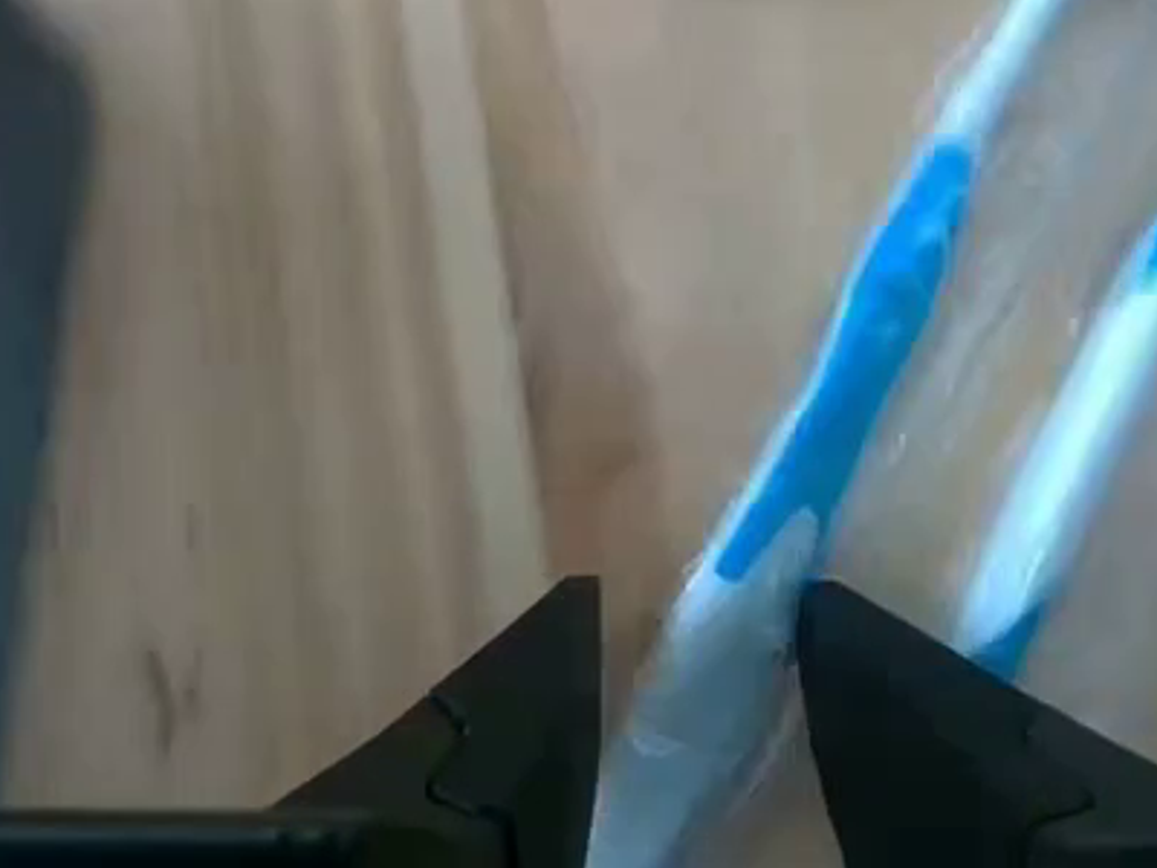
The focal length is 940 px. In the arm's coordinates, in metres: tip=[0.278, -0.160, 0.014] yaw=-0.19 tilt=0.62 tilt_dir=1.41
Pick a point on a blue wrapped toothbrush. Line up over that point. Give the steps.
Blue wrapped toothbrush: pixel (860, 354)
Spot straight below the gripper: (700, 644)
Error right in the image: about 0.022 m
Error up in the image: about 0.036 m
Image right, in the arm's axes = (cos(yaw), sin(yaw)) = (cos(-0.19), sin(-0.19)) = (0.982, -0.189)
Image up, in the arm's axes = (-sin(yaw), cos(yaw)) = (0.189, 0.982)
Move = error right * image right + error up * image up = 0.022 * (0.982, -0.189) + 0.036 * (0.189, 0.982) = (0.028, 0.031) m
Target = tip + move = (0.278, -0.160) + (0.028, 0.031) = (0.306, -0.129) m
Distance to move = sqrt(0.028^2 + 0.031^2) = 0.042 m
Lined up before the move (within 0.02 m)? 0.042 >= 0.02, so no
